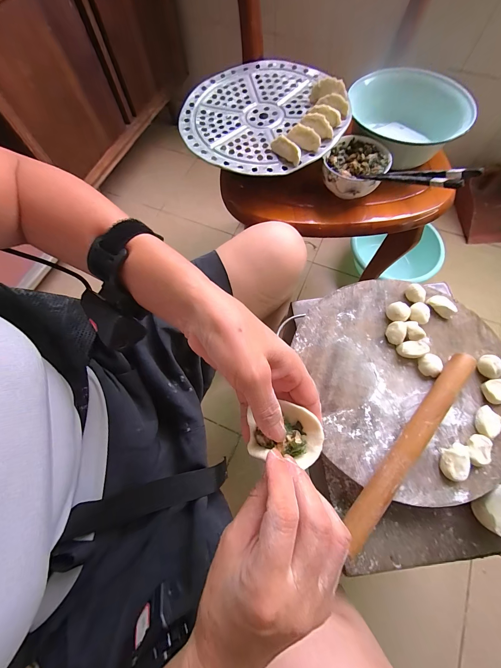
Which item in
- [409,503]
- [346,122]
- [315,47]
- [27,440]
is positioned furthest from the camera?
[315,47]

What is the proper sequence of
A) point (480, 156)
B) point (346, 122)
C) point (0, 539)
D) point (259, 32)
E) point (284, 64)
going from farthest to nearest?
point (480, 156), point (259, 32), point (284, 64), point (346, 122), point (0, 539)

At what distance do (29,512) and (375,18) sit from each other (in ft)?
5.403

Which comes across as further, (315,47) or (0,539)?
(315,47)

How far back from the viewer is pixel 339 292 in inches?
15.46

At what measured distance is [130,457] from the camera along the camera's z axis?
0.310 meters

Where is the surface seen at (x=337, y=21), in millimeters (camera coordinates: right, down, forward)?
(318, -1146, 1003)

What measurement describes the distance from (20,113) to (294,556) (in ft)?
3.363

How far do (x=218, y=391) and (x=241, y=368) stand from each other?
0.638 metres

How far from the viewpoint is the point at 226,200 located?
1.744 feet

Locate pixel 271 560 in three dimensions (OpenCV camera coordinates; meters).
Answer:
(0.011, 0.122, 0.147)

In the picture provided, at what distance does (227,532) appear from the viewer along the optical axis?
0.187 meters

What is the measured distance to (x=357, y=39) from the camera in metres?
1.068

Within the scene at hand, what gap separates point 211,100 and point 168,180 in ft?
2.263

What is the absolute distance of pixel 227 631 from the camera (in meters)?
0.155

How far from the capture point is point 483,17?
71.2cm

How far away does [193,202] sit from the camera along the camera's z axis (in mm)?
1097

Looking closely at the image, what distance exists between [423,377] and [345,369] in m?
0.098

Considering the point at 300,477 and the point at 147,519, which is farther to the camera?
the point at 147,519

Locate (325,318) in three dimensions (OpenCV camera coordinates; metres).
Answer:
(0.104, -0.022, 0.380)

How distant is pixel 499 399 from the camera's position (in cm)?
32.6

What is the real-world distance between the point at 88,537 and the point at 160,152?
4.314 feet

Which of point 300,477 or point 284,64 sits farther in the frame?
point 284,64
